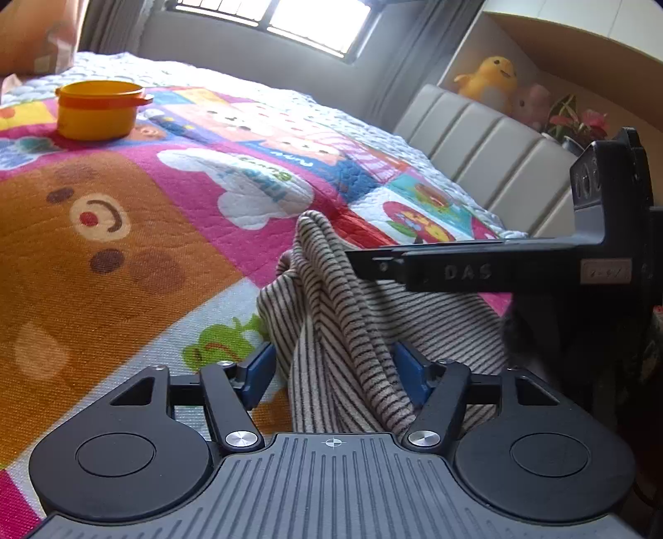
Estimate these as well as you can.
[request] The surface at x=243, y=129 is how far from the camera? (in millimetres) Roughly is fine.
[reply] about 464 millimetres
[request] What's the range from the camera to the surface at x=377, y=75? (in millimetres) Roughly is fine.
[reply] about 1809 millimetres
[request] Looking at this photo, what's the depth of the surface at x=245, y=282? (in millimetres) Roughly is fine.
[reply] about 202 millimetres
